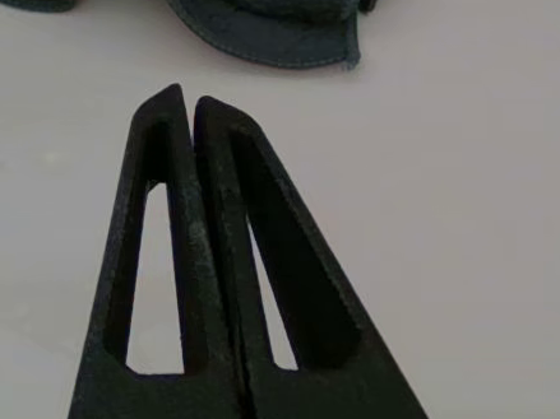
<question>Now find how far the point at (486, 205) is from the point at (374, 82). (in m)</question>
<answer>0.063 metres.</answer>
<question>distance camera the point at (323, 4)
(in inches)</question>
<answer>12.5 inches.</answer>
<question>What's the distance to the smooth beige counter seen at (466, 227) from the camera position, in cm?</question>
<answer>30.3 centimetres.</answer>
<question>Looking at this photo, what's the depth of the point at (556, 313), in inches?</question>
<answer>11.5 inches.</answer>
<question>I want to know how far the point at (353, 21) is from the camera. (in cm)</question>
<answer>32.3 centimetres.</answer>
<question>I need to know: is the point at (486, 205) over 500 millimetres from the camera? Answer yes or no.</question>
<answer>No.</answer>
